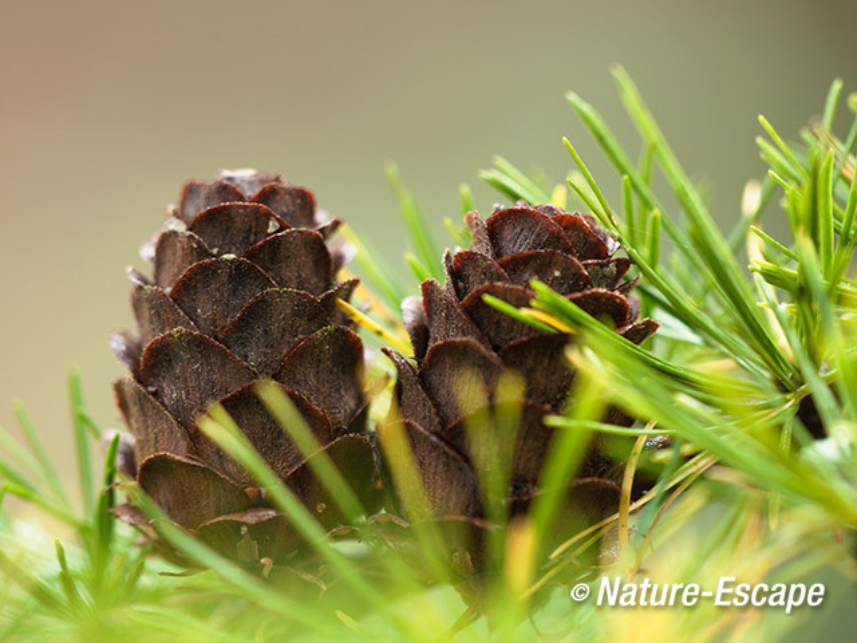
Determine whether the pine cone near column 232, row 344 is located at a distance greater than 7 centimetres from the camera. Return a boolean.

True

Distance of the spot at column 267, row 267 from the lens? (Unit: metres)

0.098 metres.

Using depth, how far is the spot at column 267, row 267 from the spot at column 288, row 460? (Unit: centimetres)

1.6 centimetres.

